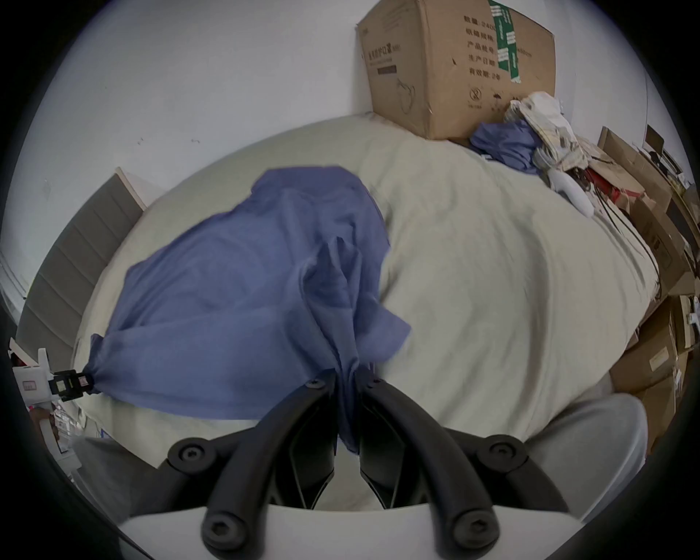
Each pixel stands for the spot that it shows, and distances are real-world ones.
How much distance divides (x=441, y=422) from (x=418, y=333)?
7.5 cm

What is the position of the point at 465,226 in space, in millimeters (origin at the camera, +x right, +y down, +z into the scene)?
(146, -69, 231)

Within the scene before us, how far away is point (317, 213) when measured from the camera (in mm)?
261

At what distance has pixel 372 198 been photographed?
0.27 m

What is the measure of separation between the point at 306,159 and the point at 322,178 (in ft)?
0.65

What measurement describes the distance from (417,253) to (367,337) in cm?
11.4

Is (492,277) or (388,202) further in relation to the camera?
(388,202)

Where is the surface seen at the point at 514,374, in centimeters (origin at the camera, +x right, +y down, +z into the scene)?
(13.5, 7.8, 12.4)

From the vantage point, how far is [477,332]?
155 millimetres

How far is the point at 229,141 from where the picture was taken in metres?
0.79

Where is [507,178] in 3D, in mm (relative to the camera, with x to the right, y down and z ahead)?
(301, -196, 290)

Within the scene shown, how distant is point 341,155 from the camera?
42.7cm

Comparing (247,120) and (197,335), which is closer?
(197,335)

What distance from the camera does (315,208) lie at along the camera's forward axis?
0.879 feet

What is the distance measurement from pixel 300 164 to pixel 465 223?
0.39 m

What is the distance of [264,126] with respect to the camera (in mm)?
786

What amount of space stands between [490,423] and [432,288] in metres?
0.13

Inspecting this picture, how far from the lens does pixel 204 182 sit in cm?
59.3

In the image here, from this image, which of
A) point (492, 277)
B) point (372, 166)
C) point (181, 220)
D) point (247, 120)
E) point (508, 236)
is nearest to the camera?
point (492, 277)

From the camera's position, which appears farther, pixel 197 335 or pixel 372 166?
pixel 372 166

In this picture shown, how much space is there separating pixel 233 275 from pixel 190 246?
157 mm

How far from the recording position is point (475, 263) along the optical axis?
0.20 m

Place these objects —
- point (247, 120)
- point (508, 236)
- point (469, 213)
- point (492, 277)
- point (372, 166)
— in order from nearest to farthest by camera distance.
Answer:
point (492, 277), point (508, 236), point (469, 213), point (372, 166), point (247, 120)
